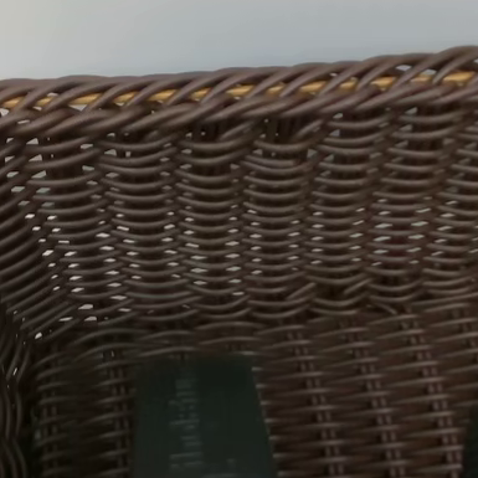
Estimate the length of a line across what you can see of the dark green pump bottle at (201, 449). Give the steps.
Actual span ≈ 3.2 cm
Edge pixels: (132, 449), (270, 449)
Apparent span = 270 − 132 = 138 px
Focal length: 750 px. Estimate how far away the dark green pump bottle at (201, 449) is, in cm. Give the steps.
Depth = focal length × actual span / apparent span = 750 × 3.2 / 138 = 17.4 cm
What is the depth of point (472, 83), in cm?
21.1
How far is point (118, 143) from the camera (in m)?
0.21
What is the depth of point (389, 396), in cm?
25.8
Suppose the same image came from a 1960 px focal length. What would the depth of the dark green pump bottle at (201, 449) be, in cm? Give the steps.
Depth = focal length × actual span / apparent span = 1960 × 3.2 / 138 = 45.4 cm
